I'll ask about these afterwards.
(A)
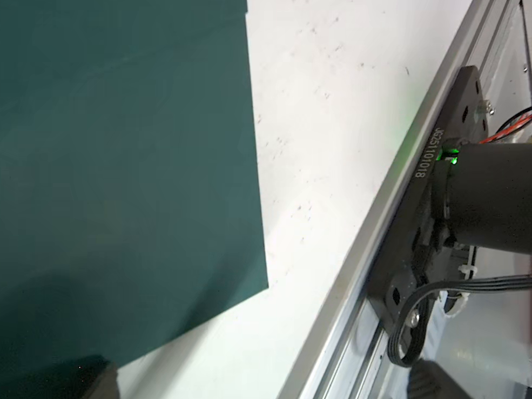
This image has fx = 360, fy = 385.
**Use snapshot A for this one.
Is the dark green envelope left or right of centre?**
left

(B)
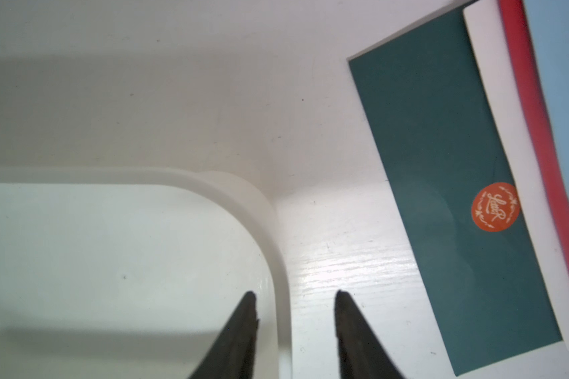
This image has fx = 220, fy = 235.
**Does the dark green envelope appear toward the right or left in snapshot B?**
right

